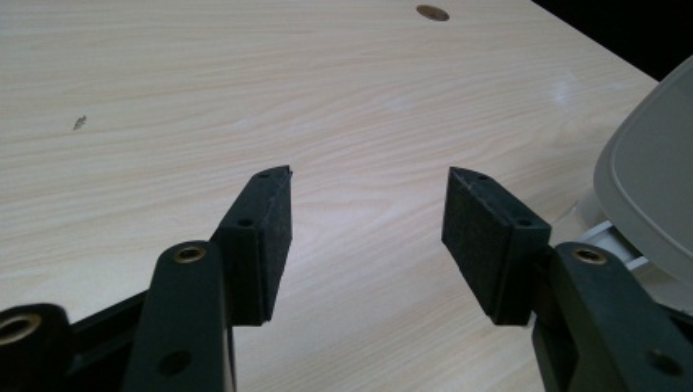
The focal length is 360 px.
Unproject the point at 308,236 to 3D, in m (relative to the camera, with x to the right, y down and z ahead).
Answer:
(-0.026, 0.026, 0.237)

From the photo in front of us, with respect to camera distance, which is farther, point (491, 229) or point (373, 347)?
point (373, 347)

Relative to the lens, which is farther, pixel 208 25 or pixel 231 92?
pixel 208 25

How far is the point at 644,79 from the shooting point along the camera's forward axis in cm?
49.9

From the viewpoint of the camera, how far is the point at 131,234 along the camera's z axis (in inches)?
8.48

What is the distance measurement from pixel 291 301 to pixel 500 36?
1.585 ft

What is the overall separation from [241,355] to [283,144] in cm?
16.1

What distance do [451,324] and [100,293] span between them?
201 mm

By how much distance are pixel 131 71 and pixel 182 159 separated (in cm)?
11.9

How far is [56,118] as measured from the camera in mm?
261

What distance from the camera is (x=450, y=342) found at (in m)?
0.209

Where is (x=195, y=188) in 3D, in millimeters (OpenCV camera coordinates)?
(-105, -5, 244)

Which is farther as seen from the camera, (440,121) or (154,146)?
(440,121)

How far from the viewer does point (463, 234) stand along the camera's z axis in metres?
0.101

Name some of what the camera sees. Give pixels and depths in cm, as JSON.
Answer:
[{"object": "grey lid", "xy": [652, 178], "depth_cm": 14.1}]

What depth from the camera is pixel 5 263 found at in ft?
0.631

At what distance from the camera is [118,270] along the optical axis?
0.200m

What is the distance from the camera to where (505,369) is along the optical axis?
0.205 meters
